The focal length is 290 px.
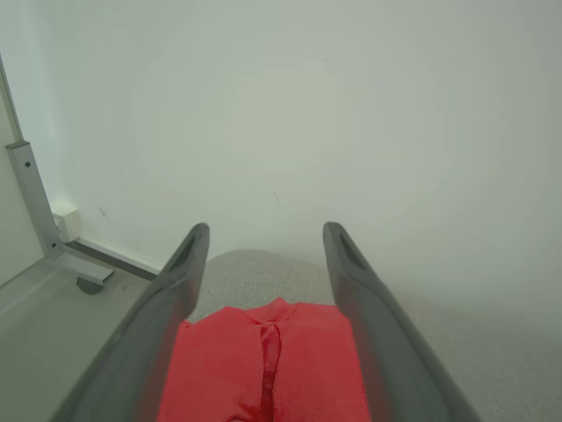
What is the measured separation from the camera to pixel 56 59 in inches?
22.11

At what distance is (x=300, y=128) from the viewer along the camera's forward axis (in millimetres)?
477

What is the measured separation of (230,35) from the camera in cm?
45.8

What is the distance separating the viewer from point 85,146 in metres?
0.617

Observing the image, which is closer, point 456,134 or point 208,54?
point 456,134

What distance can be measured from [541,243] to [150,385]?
0.559 metres

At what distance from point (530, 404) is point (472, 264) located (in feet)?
0.756

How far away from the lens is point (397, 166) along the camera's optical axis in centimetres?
45.4

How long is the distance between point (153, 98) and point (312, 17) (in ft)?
1.032

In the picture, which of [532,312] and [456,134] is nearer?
[456,134]

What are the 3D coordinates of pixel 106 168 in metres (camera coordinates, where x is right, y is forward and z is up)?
(-0.398, 0.621, 0.097)

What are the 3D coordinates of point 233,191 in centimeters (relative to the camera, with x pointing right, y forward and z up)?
(-9.3, 55.1, 3.7)

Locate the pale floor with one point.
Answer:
(5,327)

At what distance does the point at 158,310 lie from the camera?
0.070m

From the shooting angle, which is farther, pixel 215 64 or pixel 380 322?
pixel 215 64

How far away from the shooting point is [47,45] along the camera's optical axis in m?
0.557

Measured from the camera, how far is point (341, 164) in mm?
477

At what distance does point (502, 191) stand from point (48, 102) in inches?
35.16
